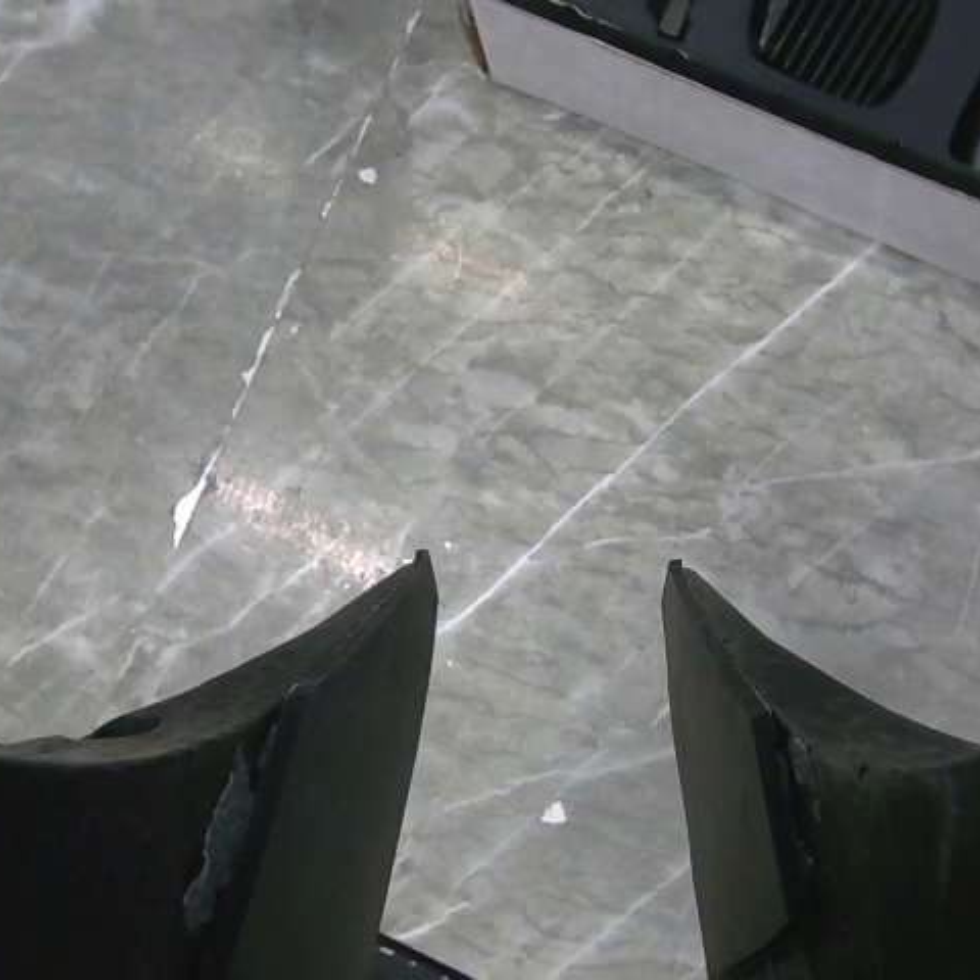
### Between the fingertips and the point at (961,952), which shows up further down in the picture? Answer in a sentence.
In the picture, the point at (961,952) appears further down.

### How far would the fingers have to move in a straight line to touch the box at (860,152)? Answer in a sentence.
Distance is 165mm.

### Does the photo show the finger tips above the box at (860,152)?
No.

